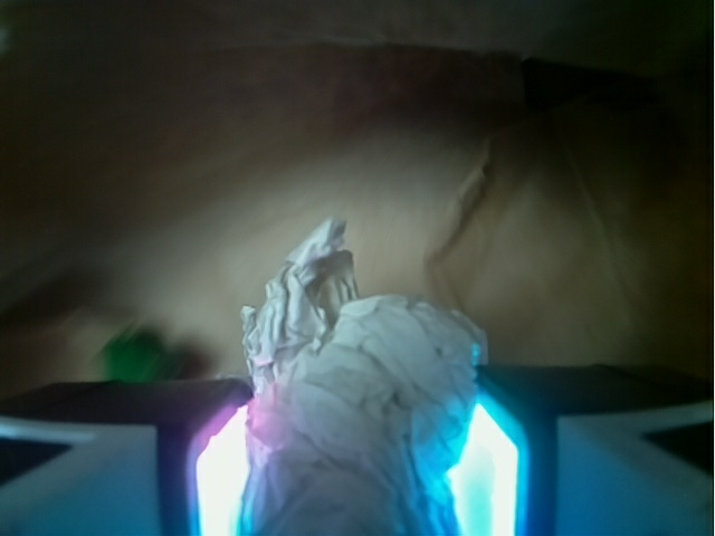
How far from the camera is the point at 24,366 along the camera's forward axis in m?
0.141

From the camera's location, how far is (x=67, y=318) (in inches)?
5.41

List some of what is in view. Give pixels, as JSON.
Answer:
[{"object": "white paper", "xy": [363, 412]}]
